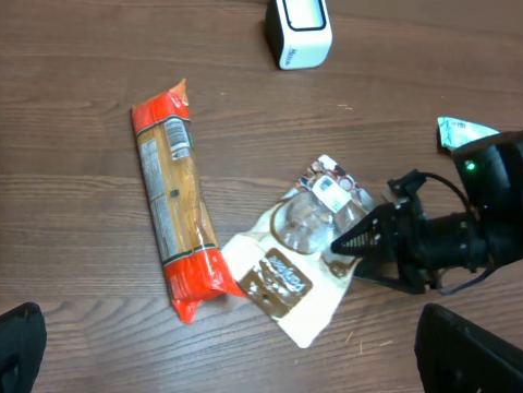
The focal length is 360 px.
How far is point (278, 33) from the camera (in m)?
0.580
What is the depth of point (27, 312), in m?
0.088
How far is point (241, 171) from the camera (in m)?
0.512
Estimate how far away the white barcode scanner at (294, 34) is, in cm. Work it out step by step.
Physical size ≈ 10.7 cm
Endpoints: (267, 34), (331, 34)
Apparent size = 331 - 267 = 64 px
Distance from the camera = focal length * physical size / apparent size = 360 * 10.7 / 64 = 60.2 cm
